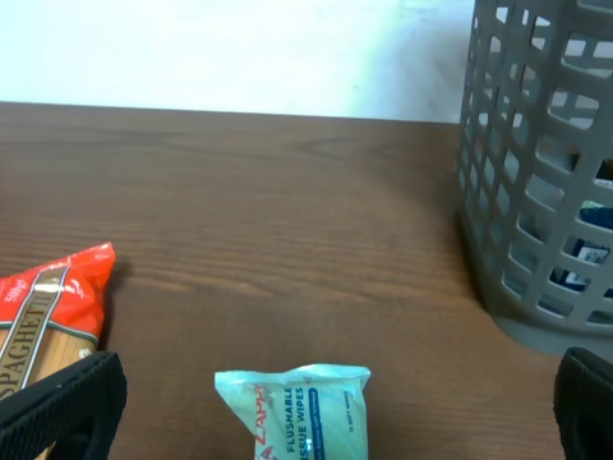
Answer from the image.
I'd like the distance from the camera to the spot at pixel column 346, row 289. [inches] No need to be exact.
Its depth is about 13 in.

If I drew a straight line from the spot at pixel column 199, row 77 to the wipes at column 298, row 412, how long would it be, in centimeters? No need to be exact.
Around 50 cm, point to point.

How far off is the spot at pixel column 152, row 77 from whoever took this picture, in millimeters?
The spot at pixel column 152, row 77 sits about 580 mm away.

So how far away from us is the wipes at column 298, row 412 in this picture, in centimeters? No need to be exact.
Estimated at 20 cm.

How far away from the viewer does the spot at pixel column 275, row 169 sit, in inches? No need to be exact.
Depth: 18 in.

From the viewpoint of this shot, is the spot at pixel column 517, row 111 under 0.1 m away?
No.

